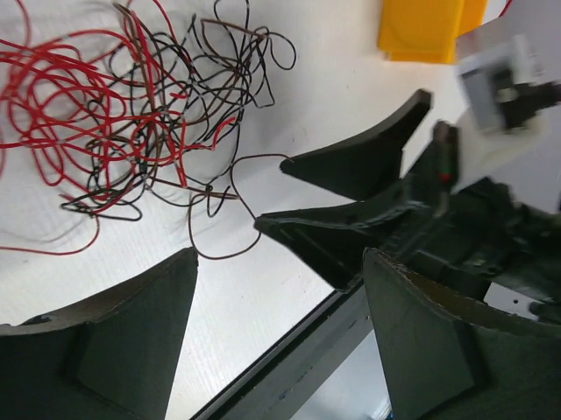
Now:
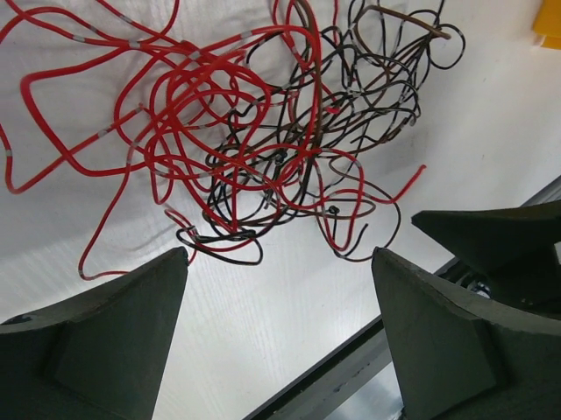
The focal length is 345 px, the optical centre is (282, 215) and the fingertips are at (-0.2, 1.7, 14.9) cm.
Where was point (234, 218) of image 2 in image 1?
[108, 185]
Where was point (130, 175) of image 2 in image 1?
[14, 156]
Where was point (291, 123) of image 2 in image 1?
[152, 111]
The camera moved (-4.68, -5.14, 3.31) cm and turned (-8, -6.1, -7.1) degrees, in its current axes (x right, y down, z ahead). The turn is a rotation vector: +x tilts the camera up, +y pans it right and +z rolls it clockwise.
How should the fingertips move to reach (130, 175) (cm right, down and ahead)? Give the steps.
Match in image 1: (14, 156)
Lens distortion: small
Corrected for the turn = (14, 156) rotated by (8, 6.1, 7.1) degrees = (71, 81)
Shift in y = 81 - 175 = -94 px
Pixels from centre = 81 - 215 = -134 px
Depth = (focal length * move down - pixels from centre * move ahead) / shift = (345 * (-5.14) - (-134) * 3.31) / (-94) = (-1773.3 - (-443.54)) / (-94) = -1329.76 / (-94) = 14.1 cm
Right of the camera = (x - centre x) * depth / focal length = (130 - 282) * 14.1 / 345 = -6.2 cm
Down from the camera = (y - centre y) * depth / focal length = (175 - 215) * 14.1 / 345 = -1.6 cm
From the fingertips = (right, down, depth) - fingertips = (-6.2, -1.6, 14.1) - (-0.2, 1.7, 14.9) = (-6.0, -3.3, -0.8) cm
Would the fingertips close on that exact spot? no
